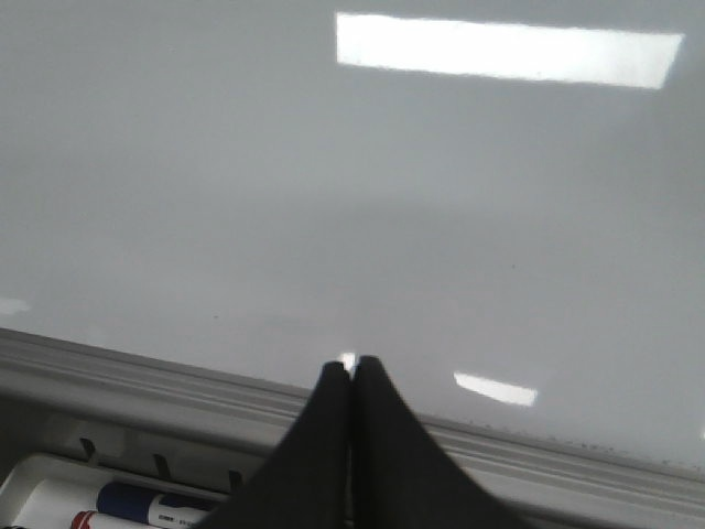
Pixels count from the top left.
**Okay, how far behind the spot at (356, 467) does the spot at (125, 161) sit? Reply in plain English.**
Estimated 14.7 cm.

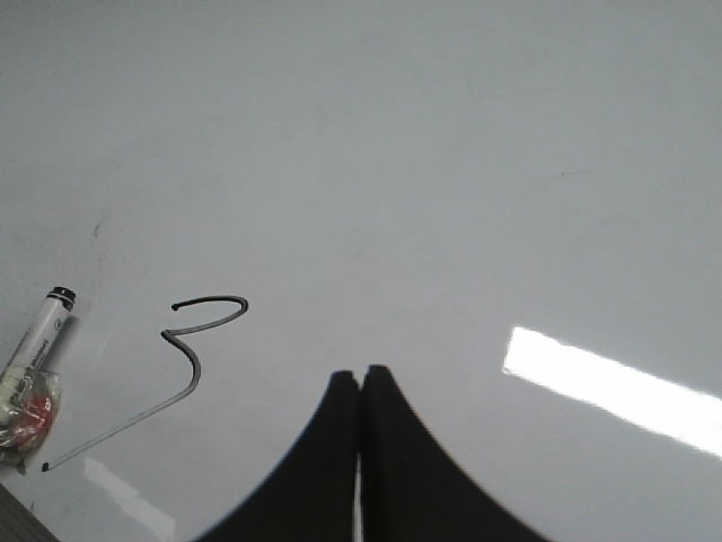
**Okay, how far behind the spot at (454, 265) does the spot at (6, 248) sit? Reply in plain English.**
Estimated 8.8 cm.

